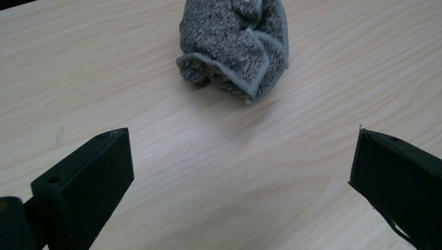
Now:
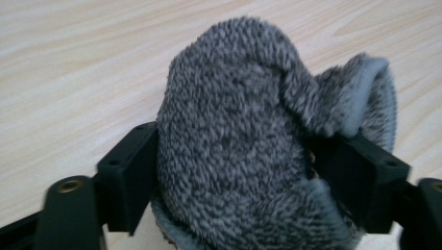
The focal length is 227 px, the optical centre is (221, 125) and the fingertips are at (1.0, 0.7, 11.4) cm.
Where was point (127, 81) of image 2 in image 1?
[159, 35]
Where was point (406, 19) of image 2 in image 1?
out of view
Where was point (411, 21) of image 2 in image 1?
out of view
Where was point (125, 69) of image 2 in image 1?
[158, 29]
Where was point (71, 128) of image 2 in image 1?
[129, 56]
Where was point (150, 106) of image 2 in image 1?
[173, 45]
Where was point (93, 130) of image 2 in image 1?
[141, 57]
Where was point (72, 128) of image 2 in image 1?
[129, 56]
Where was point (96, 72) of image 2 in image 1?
[141, 31]
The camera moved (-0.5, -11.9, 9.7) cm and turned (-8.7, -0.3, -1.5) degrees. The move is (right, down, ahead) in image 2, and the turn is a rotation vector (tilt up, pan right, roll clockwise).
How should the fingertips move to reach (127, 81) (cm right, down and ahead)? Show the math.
Same point in image 1: (159, 35)
Lens distortion: small
Corrected for the turn = (159, 35) rotated by (8.7, 0.3, 1.5) degrees = (159, -9)
Parallax in y = -9 - 81 = -90 px
Pixels from centre = -9 - 125 = -134 px
Depth = (focal length · move down - pixels from centre · move ahead) / parallax = (227 · (-11.9) - (-134) · 9.7) / (-90) = (-2701.3 - (-1299.8)) / (-90) = -1401.5 / (-90) = 15.6 cm
Right of the camera = (x - centre x) · depth / focal length = (127 - 221) · 15.6 / 227 = -6.5 cm
Down from the camera = (y - centre y) · depth / focal length = (81 - 125) · 15.6 / 227 = -3.0 cm
Offset = (right, down, depth) - fingertips = (-6.5, -3.0, 15.6) - (1.0, 0.7, 11.4) = (-7.5, -3.7, 4.2) cm
If I closed now, would that point be between the fingertips? no
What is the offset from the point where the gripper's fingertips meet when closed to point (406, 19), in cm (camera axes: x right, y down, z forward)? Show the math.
Same point in image 1: out of view, so can't triangulate
Depth by eye ≈ 16.5 cm
Right of the camera ≈ 13.6 cm
Down from the camera ≈ -7.8 cm
Offset = (right, down, depth) - fingertips = (13.6, -7.8, 16.5) - (1.0, 0.7, 11.4) = (12.6, -8.5, 5.1) cm
If I closed now, would that point be between the fingertips? no
